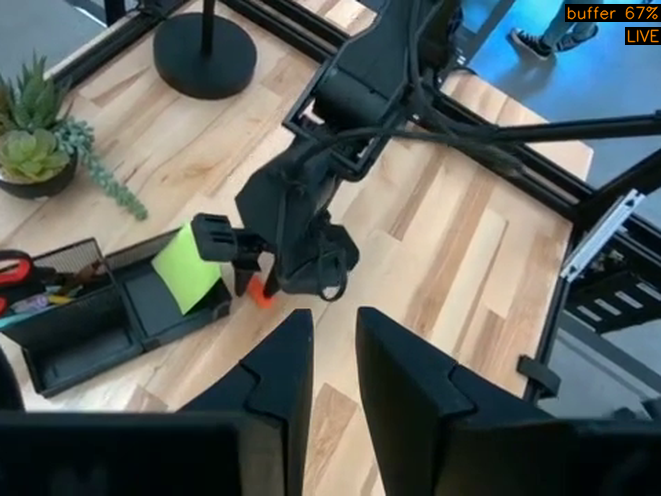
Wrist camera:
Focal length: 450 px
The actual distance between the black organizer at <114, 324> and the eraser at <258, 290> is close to 164 mm.
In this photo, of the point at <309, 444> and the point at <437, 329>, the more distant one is the point at <437, 329>.
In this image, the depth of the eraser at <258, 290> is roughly 534 mm.
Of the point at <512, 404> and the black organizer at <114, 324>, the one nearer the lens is the point at <512, 404>.
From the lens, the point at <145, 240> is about 474 mm away.
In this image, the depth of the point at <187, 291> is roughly 492 mm.
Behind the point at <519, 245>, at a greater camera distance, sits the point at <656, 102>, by 1900 mm.
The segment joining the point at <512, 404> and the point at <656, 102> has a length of 3203 mm.
